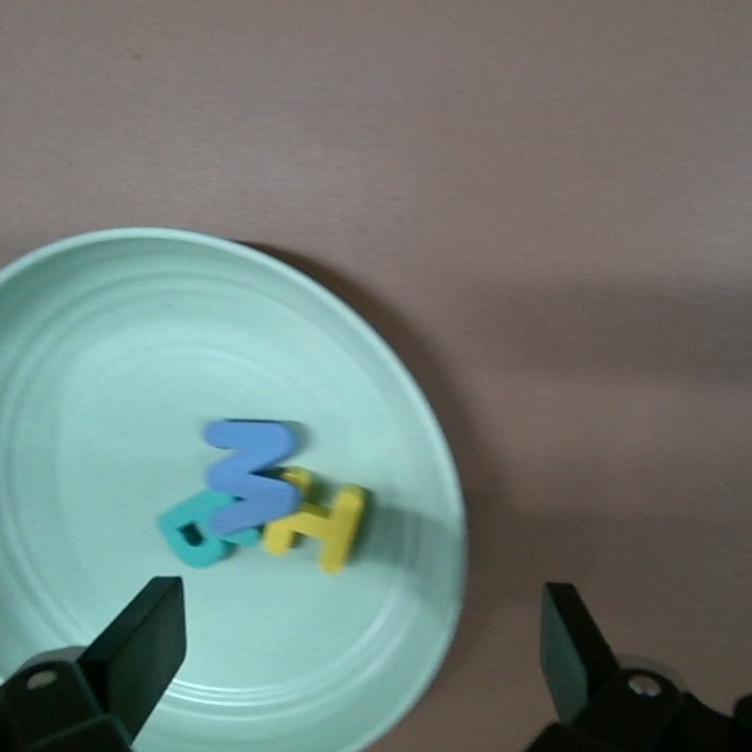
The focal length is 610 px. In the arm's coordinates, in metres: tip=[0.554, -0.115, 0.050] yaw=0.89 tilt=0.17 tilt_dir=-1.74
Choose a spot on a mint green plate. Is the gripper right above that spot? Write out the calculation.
Mint green plate: at (85, 376)
Going straight down, the gripper lands at: (394, 536)
Error right in the image ≈ -0.114 m
Error up in the image ≈ 0.056 m
Image right, in the arm's axes = (cos(yaw), sin(yaw)) = (cos(0.89), sin(0.89)) = (0.629, 0.777)
Image up, in the arm's axes = (-sin(yaw), cos(yaw)) = (-0.777, 0.629)
Move = error right × image right + error up × image up = -0.114 × (0.629, 0.777) + 0.056 × (-0.777, 0.629) = (-0.115, -0.053) m
Target = tip + move = (0.554, -0.115) + (-0.115, -0.053) = (0.439, -0.168) m
Distance to move = √((-0.115)² + (-0.053)²) = 0.127 m
Lined up (within 0.02 m)? 0.127 ≥ 0.02, so no
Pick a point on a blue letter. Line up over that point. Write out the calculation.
Blue letter: at (249, 462)
Going straight down, the gripper lands at: (394, 536)
Error right in the image ≈ -0.047 m
Error up in the image ≈ 0.028 m
Image right, in the arm's axes = (cos(yaw), sin(yaw)) = (cos(0.89), sin(0.89)) = (0.629, 0.777)
Image up, in the arm's axes = (-sin(yaw), cos(yaw)) = (-0.777, 0.629)
Move = error right × image right + error up × image up = -0.047 × (0.629, 0.777) + 0.028 × (-0.777, 0.629) = (-0.051, -0.019) m
Target = tip + move = (0.554, -0.115) + (-0.051, -0.019) = (0.503, -0.134) m
Distance to move = √((-0.051)² + (-0.019)²) = 0.054 m
Lined up before moving (within 0.02 m)? 0.054 ≥ 0.02, so no
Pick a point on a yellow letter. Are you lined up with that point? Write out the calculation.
Yellow letter: at (318, 525)
Going straight down, the gripper lands at: (394, 536)
Error right in the image ≈ -0.026 m
Error up in the image ≈ 0.006 m
Image right, in the arm's axes = (cos(yaw), sin(yaw)) = (cos(0.89), sin(0.89)) = (0.629, 0.777)
Image up, in the arm's axes = (-sin(yaw), cos(yaw)) = (-0.777, 0.629)
Move = error right × image right + error up × image up = -0.026 × (0.629, 0.777) + 0.006 × (-0.777, 0.629) = (-0.021, -0.016) m
Target = tip + move = (0.554, -0.115) + (-0.021, -0.016) = (0.533, -0.131) m
Distance to move = √((-0.021)² + (-0.016)²) = 0.026 m
Lined up (within 0.02 m)? 0.026 ≥ 0.02, so no
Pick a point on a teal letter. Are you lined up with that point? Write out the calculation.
Teal letter: at (195, 531)
Going straight down, the gripper lands at: (394, 536)
Error right in the image ≈ -0.074 m
Error up in the image ≈ -0.001 m
Image right, in the arm's axes = (cos(yaw), sin(yaw)) = (cos(0.89), sin(0.89)) = (0.629, 0.777)
Image up, in the arm's axes = (-sin(yaw), cos(yaw)) = (-0.777, 0.629)
Move = error right × image right + error up × image up = -0.074 × (0.629, 0.777) + (-0.001) × (-0.777, 0.629) = (-0.046, -0.058) m
Target = tip + move = (0.554, -0.115) + (-0.046, -0.058) = (0.508, -0.173) m
Distance to move = √((-0.046)² + (-0.058)²) = 0.074 m
Lined up (within 0.02 m)? 0.074 ≥ 0.02, so no
